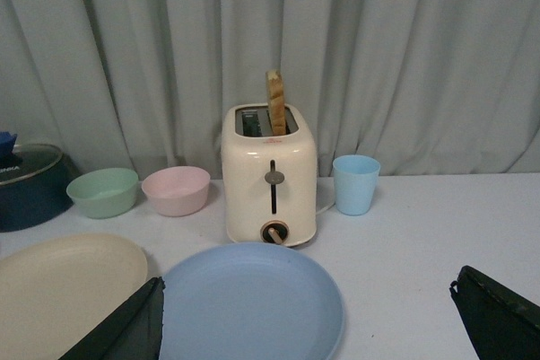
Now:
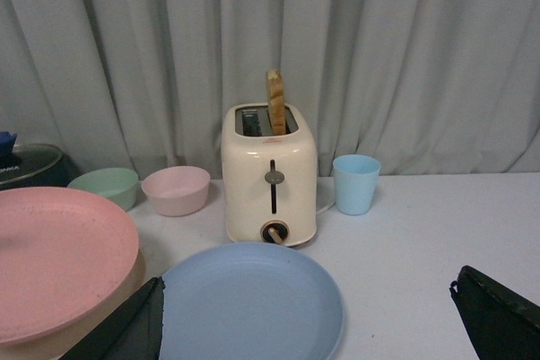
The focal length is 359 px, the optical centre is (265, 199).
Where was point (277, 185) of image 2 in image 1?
[277, 185]
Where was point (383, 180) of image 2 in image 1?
[383, 181]
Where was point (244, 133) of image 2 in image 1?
[244, 133]
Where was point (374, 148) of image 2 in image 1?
[374, 148]
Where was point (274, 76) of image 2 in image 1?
[274, 77]
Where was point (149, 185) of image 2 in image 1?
[149, 185]
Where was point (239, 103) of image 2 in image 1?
[239, 103]
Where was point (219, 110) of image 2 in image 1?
[219, 111]
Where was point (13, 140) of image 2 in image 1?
[14, 140]
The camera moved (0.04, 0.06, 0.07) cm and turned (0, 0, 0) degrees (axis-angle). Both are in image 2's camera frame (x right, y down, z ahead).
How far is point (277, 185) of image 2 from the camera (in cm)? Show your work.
In image 1: (277, 185)
Lens distortion: small
Corrected for the turn = (277, 185) rotated by (0, 0, 0) degrees = (277, 185)
Disparity in x = 277 - 277 = 0 px, too small to triangulate
Depth ≈ 46.3 cm
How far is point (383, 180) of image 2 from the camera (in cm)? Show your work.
In image 1: (383, 181)
Lens distortion: small
Corrected for the turn = (383, 181) rotated by (0, 0, 0) degrees = (383, 181)
Disparity in y = 181 - 180 = 1 px, too small to triangulate
Depth ≈ 69.9 cm
